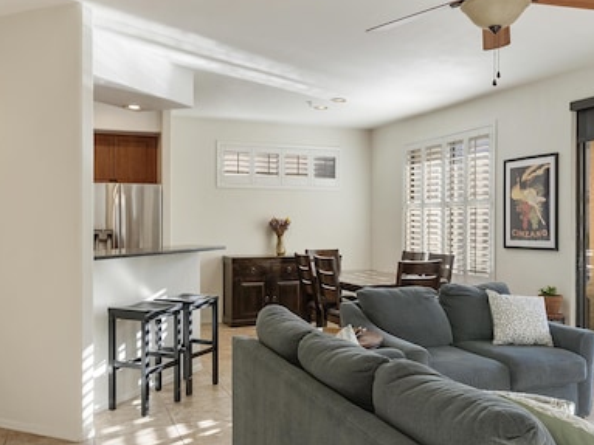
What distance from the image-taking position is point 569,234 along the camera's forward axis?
4.97 metres

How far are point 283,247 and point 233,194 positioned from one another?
956mm

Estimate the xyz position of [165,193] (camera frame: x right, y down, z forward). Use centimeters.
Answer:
(-152, -33, 679)

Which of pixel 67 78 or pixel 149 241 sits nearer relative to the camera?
pixel 67 78

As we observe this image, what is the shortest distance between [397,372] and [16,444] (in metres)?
2.83

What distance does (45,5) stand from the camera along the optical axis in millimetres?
3634

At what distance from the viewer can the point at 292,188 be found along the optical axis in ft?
25.8

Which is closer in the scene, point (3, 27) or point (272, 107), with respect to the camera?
point (3, 27)

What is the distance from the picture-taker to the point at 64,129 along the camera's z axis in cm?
361

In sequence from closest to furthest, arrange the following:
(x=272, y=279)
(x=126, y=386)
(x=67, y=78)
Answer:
(x=67, y=78) → (x=126, y=386) → (x=272, y=279)

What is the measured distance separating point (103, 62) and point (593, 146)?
13.0 ft

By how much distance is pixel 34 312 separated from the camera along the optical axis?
12.0 ft

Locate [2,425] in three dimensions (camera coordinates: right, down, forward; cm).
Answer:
(-190, 131, 372)

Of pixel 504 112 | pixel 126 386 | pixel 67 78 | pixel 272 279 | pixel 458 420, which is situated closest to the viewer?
pixel 458 420

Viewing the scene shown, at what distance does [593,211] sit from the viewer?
16.0 feet

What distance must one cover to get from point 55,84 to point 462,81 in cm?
352

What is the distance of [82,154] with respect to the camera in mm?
3591

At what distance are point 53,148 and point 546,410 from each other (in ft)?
10.5

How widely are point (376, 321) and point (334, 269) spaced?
6.42 ft

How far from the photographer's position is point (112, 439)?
11.4 feet

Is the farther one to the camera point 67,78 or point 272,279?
point 272,279

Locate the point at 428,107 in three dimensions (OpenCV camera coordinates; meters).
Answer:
(1.50, -1.30, 6.60)

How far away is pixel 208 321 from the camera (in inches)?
286
